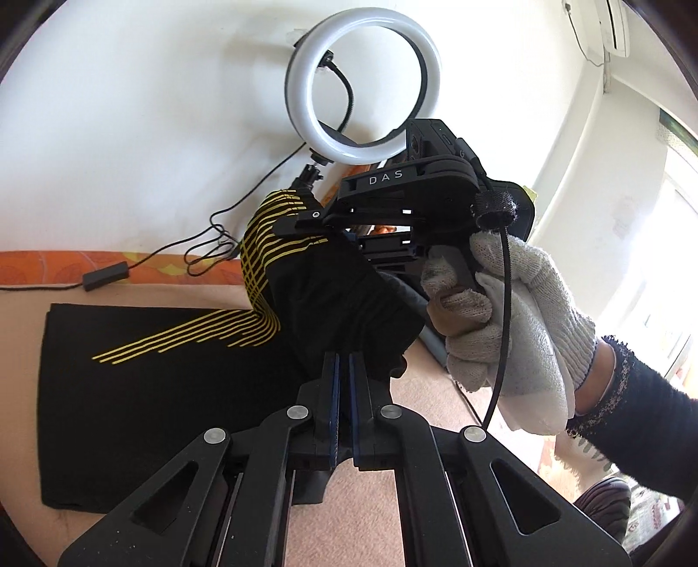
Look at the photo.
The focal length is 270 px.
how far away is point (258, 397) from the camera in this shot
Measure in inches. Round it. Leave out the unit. 9
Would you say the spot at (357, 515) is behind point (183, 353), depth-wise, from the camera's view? nope
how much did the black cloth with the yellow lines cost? Can't tell from the photo.
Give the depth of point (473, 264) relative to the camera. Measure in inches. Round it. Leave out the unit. 6
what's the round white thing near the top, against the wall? It's a ring light.
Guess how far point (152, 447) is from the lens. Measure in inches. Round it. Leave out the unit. 5
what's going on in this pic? A gloved hand is using a black gripper to lift part of a black cloth with yellow lines off a pinkish surface, with a ring light behind it.
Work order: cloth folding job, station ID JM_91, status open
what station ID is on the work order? JM_91
